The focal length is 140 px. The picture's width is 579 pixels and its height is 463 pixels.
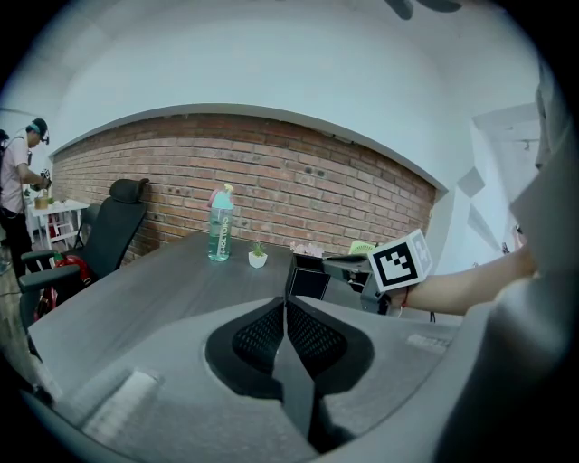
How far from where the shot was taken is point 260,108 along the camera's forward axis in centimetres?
52.7

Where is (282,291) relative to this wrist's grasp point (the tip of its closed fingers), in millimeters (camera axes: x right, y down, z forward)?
(-28, 132, 281)

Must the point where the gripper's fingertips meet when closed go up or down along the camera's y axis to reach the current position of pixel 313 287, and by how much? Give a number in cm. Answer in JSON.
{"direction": "down", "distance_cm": 8.5}

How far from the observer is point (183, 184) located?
2.218 ft

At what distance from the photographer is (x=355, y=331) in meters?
0.058

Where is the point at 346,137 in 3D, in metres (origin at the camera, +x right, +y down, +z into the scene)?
(0.317, -0.519, 0.648)

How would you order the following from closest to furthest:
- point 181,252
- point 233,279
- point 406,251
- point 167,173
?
point 406,251
point 233,279
point 181,252
point 167,173

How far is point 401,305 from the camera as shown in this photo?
180mm

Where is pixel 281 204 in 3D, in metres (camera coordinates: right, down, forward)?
(-0.043, -0.143, 0.756)

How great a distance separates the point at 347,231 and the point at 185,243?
89.5 centimetres

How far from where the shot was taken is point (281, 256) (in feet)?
2.142

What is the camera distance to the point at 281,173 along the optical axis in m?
0.719

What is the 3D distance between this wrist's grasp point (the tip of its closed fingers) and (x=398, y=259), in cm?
15.0

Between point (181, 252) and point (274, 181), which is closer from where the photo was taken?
point (181, 252)

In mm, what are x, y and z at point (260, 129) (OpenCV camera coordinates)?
(-164, -563, 653)

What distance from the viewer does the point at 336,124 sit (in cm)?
55.2

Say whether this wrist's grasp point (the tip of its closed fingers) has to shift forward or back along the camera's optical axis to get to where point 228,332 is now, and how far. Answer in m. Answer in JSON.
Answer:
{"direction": "back", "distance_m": 0.052}

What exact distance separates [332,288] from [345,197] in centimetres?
55.3

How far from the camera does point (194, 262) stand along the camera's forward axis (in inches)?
16.48

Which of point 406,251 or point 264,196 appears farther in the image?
point 264,196

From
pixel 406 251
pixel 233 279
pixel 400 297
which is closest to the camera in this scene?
pixel 406 251

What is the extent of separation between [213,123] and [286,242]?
840mm

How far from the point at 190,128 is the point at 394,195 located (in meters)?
1.407

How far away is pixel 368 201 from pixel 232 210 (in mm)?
795

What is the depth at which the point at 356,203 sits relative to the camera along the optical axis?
31.18 inches

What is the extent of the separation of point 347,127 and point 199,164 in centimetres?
83.2

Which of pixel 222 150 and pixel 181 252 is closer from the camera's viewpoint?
pixel 181 252
